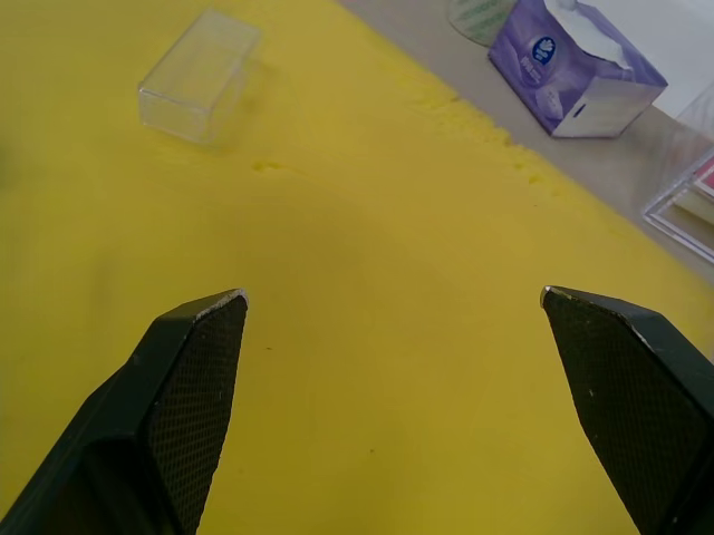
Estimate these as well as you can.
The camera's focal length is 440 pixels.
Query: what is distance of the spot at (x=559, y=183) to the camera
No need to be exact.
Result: about 12 inches
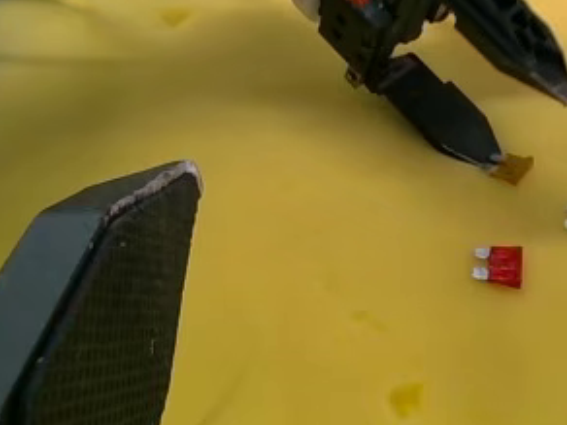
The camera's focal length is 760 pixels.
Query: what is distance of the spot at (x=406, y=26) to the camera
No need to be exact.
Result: about 12 inches
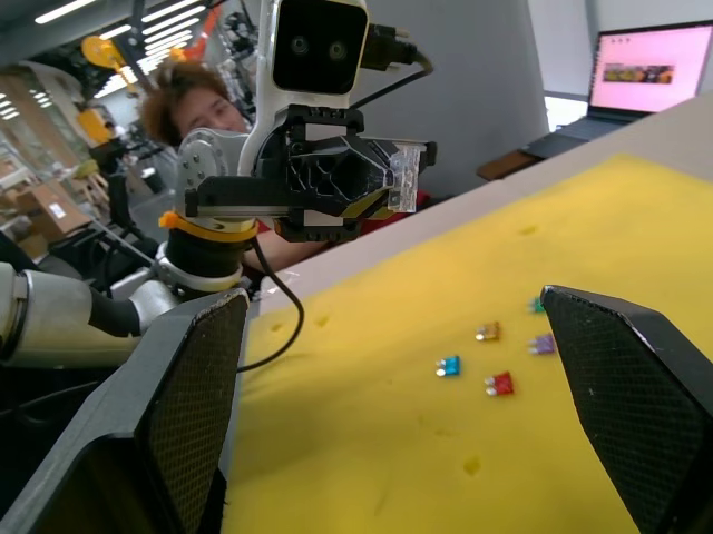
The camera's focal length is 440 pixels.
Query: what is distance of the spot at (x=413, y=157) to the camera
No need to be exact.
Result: about 5 inches
